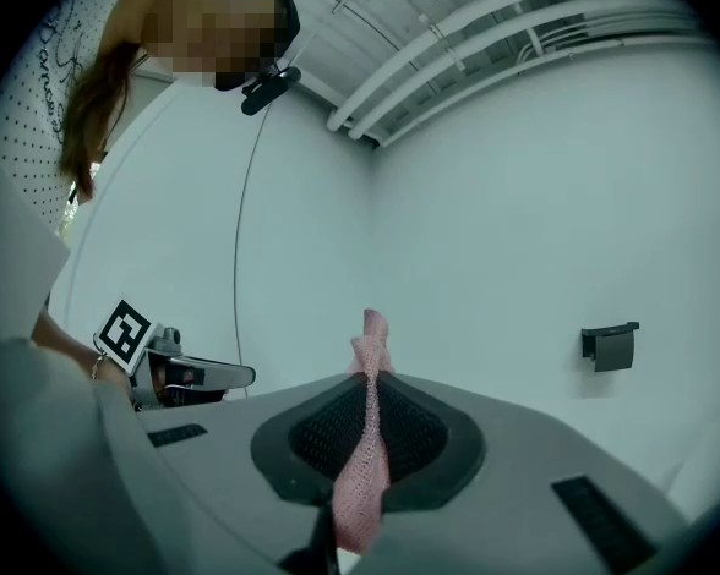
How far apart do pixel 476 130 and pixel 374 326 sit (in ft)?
4.016

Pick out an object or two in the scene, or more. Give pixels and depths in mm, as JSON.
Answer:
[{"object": "cloth", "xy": [367, 441], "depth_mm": 93}]

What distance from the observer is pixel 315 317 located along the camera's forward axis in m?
0.921

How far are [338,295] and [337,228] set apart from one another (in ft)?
1.311

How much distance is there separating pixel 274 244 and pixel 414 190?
2.768 feet

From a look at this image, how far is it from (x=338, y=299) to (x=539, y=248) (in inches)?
37.66

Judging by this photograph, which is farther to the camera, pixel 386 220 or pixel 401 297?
pixel 386 220

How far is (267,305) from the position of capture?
780 mm

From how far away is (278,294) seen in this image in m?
0.816

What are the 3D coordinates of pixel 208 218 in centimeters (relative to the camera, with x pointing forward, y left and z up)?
(63.9, 63.9, 28.2)

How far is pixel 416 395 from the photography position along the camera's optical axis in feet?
0.253

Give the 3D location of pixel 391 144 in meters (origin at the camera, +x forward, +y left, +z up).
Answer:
(1.224, -0.230, 1.123)

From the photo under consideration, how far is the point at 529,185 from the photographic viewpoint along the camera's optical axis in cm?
52.7

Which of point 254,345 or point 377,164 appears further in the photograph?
point 377,164

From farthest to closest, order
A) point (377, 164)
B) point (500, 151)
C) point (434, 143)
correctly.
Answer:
point (377, 164)
point (434, 143)
point (500, 151)

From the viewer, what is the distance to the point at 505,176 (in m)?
0.608

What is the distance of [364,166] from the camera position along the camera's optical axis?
1288 mm

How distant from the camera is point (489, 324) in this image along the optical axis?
0.630 metres
